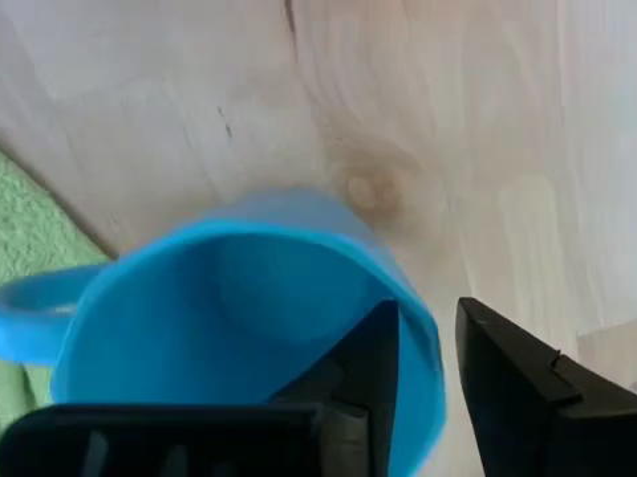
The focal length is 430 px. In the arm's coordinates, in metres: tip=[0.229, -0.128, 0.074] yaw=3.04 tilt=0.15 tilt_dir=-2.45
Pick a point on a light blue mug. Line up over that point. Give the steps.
Light blue mug: at (193, 323)
Going straight down, the gripper lands at: (381, 240)
Offset right in the picture ≈ -0.069 m
Offset up in the picture ≈ -0.016 m
Picture right, in the arm's axes = (cos(yaw), sin(yaw)) = (cos(3.04), sin(3.04)) = (-0.995, 0.101)
Picture up, in the arm's axes = (-sin(yaw), cos(yaw)) = (-0.101, -0.995)
Move = offset right × picture right + offset up × picture up = -0.069 × (-0.995, 0.101) + (-0.016) × (-0.101, -0.995) = (0.070, 0.009) m
Goal = tip + move = (0.229, -0.128) + (0.070, 0.009) = (0.299, -0.119) m
Length of the move = √(0.070² + 0.009²) = 0.071 m
Lined up to begin with (within 0.02 m)? 0.071 ≥ 0.02, so no
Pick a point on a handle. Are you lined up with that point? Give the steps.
Handle: at (9, 329)
Going straight down, the gripper lands at: (381, 240)
Offset right in the picture ≈ -0.096 m
Offset up in the picture ≈ 0.002 m
Picture right, in the arm's axes = (cos(yaw), sin(yaw)) = (cos(3.04), sin(3.04)) = (-0.995, 0.101)
Picture up, in the arm's axes = (-sin(yaw), cos(yaw)) = (-0.101, -0.995)
Move = offset right × picture right + offset up × picture up = -0.096 × (-0.995, 0.101) + 0.002 × (-0.101, -0.995) = (0.095, -0.012) m
Goal = tip + move = (0.229, -0.128) + (0.095, -0.012) = (0.324, -0.140) m
Length of the move = √(0.095² + (-0.012)²) = 0.096 m
Lined up (within 0.02 m)? 0.096 ≥ 0.02, so no
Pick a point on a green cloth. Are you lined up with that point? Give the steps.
Green cloth: at (16, 239)
Going straight down, the gripper lands at: (381, 240)
Offset right in the picture ≈ -0.140 m
Offset up in the picture ≈ 0.008 m
Picture right, in the arm's axes = (cos(yaw), sin(yaw)) = (cos(3.04), sin(3.04)) = (-0.995, 0.101)
Picture up, in the arm's axes = (-sin(yaw), cos(yaw)) = (-0.101, -0.995)
Move = offset right × picture right + offset up × picture up = -0.140 × (-0.995, 0.101) + 0.008 × (-0.101, -0.995) = (0.138, -0.022) m
Goal = tip + move = (0.229, -0.128) + (0.138, -0.022) = (0.367, -0.150) m
Length of the move = √(0.138² + (-0.022)²) = 0.140 m
Lined up (within 0.02 m)? 0.140 ≥ 0.02, so no
